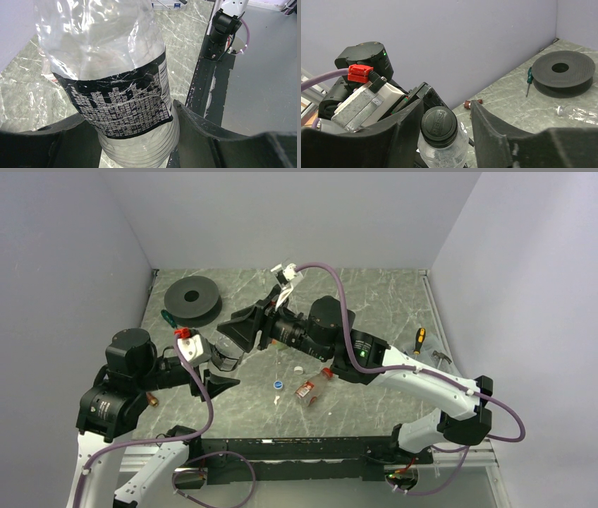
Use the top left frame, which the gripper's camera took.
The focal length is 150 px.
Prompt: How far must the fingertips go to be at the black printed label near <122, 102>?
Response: 2.8 in

